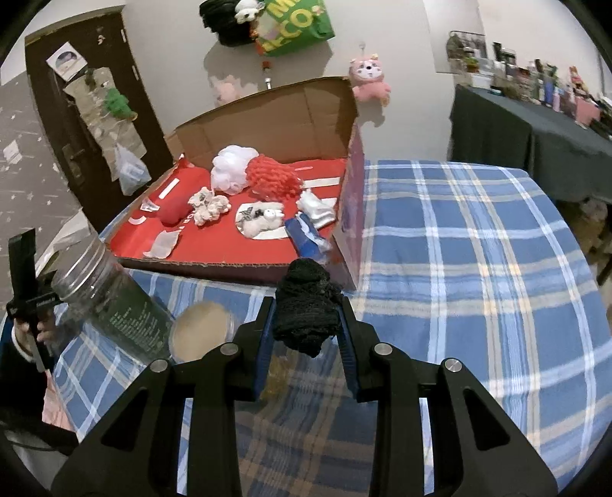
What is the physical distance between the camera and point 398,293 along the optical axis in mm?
176

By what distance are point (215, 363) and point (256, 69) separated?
1.328m

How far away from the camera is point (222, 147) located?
1.339 feet

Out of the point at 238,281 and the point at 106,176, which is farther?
the point at 106,176

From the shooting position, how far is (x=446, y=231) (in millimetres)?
208

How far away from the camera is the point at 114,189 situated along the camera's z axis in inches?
41.85

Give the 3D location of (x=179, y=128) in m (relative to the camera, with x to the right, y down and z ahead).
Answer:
(-0.252, -0.235, 0.390)

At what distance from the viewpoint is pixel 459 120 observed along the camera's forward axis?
80.1 cm

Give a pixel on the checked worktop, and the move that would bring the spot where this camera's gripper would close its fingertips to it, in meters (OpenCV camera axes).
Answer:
(458,248), offset (0.145, -0.032, 0.059)

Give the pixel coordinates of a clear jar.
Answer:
(111, 302)

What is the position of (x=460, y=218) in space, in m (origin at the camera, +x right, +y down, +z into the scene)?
(0.169, -0.027, 0.214)

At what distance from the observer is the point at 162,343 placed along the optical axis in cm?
16.0

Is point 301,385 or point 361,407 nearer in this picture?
point 361,407

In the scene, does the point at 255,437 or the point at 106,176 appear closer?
the point at 255,437

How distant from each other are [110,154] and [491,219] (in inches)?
64.28

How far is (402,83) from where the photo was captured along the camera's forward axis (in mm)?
850

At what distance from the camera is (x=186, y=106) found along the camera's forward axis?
1.205 m

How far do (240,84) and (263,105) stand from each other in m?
1.005

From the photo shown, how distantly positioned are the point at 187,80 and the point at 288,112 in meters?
1.285
